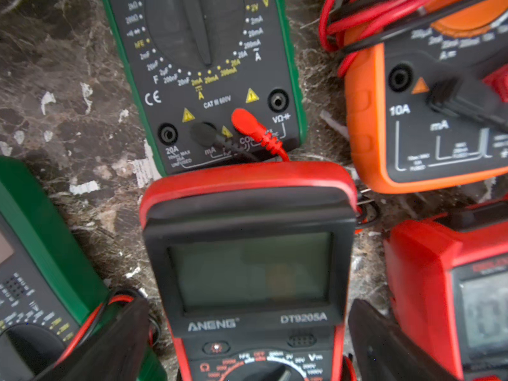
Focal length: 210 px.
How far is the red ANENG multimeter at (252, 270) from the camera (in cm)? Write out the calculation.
Actual size ~ 7.7 cm
Edges: (153, 270), (349, 270)
Size in pixels = 349 - 153 = 196 px
Distance = focal length * actual size / size in pixels = 210 * 7.7 / 196 = 8.2 cm
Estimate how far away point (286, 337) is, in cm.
9.8
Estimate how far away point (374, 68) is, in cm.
8.5
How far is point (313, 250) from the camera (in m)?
0.081
